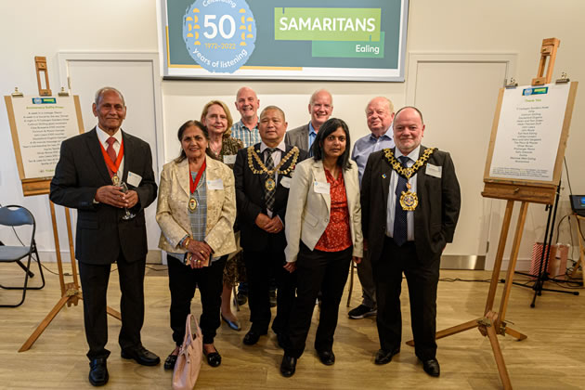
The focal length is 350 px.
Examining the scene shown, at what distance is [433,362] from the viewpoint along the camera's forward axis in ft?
7.59

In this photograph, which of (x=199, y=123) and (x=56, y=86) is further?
(x=56, y=86)

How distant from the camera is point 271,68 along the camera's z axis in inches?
156

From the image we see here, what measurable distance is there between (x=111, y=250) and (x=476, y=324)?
8.26 feet

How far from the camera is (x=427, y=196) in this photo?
7.04ft

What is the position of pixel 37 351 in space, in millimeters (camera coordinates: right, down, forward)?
(-1826, 1121, 2500)

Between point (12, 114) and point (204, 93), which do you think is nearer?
point (12, 114)

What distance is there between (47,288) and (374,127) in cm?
361

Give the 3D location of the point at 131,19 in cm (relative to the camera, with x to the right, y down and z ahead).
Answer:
(-178, -195, 386)

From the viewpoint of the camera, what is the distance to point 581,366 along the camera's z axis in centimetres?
243

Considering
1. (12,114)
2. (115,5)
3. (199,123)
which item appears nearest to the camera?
(199,123)

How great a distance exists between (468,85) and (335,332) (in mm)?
3120

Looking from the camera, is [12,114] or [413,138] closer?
[413,138]

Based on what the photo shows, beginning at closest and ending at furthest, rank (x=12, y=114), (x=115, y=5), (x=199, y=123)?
1. (x=199, y=123)
2. (x=12, y=114)
3. (x=115, y=5)

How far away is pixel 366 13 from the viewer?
3850 mm

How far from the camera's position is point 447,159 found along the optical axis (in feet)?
7.16

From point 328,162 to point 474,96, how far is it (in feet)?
9.08

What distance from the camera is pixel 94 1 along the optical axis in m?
3.83

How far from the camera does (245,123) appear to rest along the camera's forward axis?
3.21m

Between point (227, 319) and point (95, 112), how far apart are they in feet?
5.98

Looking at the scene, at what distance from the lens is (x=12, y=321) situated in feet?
9.55

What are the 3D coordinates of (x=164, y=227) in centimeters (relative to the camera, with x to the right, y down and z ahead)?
(-78, 19, 212)

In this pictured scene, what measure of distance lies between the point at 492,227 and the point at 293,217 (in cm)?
319
